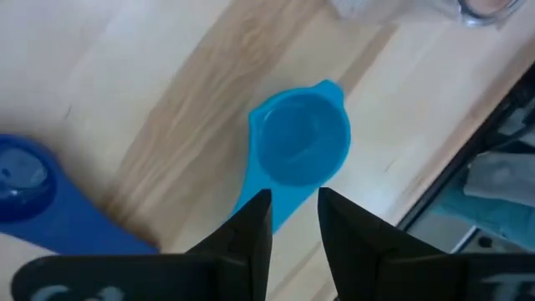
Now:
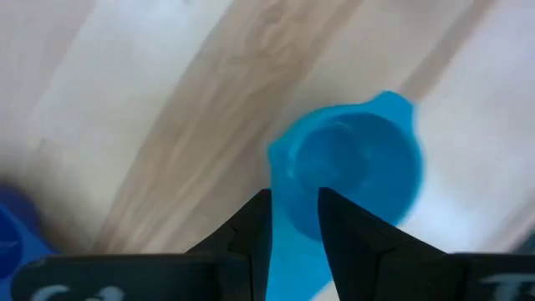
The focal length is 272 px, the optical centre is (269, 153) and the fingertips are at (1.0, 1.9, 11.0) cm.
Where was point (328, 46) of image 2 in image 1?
[287, 50]
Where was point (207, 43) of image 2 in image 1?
[203, 41]
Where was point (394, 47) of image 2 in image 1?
[332, 52]
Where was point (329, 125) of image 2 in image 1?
[290, 101]
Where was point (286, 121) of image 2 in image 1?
[258, 100]
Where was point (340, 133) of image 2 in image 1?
[295, 108]
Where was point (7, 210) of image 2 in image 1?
[35, 155]
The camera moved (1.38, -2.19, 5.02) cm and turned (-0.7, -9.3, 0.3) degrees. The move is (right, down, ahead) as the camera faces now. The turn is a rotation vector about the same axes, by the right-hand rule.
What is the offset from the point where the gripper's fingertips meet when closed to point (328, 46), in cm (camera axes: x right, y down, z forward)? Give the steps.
Match in image 1: (287, 50)
Lens distortion: small
With the camera's turn undone = (287, 50) rotated by (0.7, 9.3, -0.3) degrees = (332, 43)
Shift in x = 332 - 328 = 4 px, too small to triangulate
Depth by eye ~ 12.7 cm
Right of the camera = (x - centre x) * depth / focal length = (328 - 269) * 12.7 / 272 = 2.8 cm
Down from the camera = (y - centre y) * depth / focal length = (46 - 153) * 12.7 / 272 = -5.0 cm
Offset = (right, down, depth) - fingertips = (2.8, -5.0, 12.7) - (1.0, 1.9, 11.0) = (1.8, -6.9, 1.7) cm
Would the fingertips close on that exact spot? no
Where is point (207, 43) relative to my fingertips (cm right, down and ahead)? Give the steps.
Match in image 1: (203, 41)
Lens distortion: small
With the camera's turn undone = (203, 41) rotated by (0.7, 9.3, -0.3) degrees = (248, 40)
Shift in x = 248 - 207 = 41 px
Pixels from centre = 248 - 269 = -21 px
Depth = (focal length * move right - pixels from centre * move ahead) / shift = (272 * 1.38 - (-21) * 5.02) / 41 = (375.36 - (-105.42)) / 41 = 480.78 / 41 = 11.7 cm
Right of the camera = (x - centre x) * depth / focal length = (207 - 269) * 11.7 / 272 = -2.7 cm
Down from the camera = (y - centre y) * depth / focal length = (43 - 153) * 11.7 / 272 = -4.7 cm
Offset = (right, down, depth) - fingertips = (-2.7, -4.7, 11.7) - (1.0, 1.9, 11.0) = (-3.7, -6.6, 0.7) cm
Would the fingertips close on that exact spot? no
